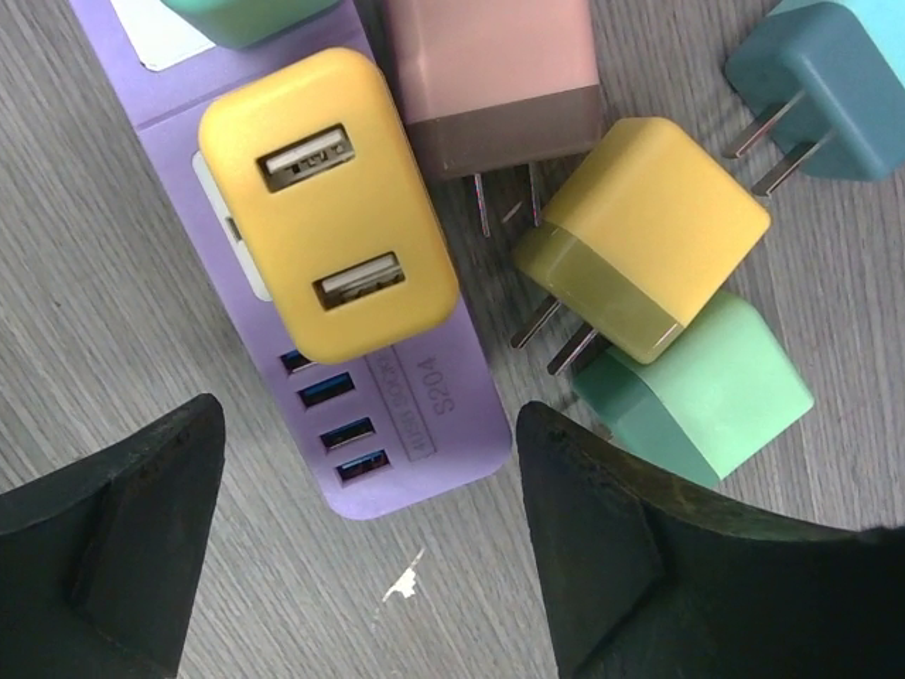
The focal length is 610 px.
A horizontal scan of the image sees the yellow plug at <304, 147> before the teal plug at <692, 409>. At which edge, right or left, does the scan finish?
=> right
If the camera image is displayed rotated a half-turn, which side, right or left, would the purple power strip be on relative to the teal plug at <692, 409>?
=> right
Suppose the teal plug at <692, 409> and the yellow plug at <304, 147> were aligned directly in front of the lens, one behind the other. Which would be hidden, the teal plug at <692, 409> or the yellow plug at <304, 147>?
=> the teal plug
